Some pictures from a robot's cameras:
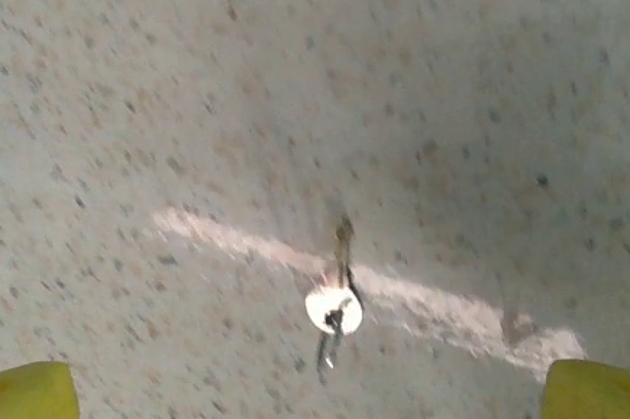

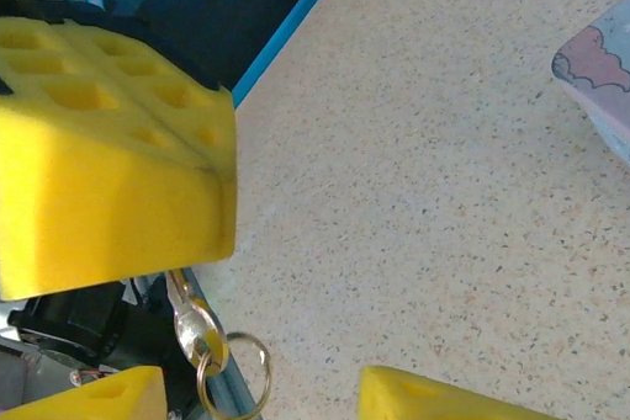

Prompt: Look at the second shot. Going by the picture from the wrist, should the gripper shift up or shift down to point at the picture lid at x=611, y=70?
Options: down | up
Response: up

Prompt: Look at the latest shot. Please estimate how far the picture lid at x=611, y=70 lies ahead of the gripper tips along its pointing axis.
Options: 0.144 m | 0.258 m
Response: 0.144 m

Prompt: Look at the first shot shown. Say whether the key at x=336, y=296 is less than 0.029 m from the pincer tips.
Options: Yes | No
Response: No

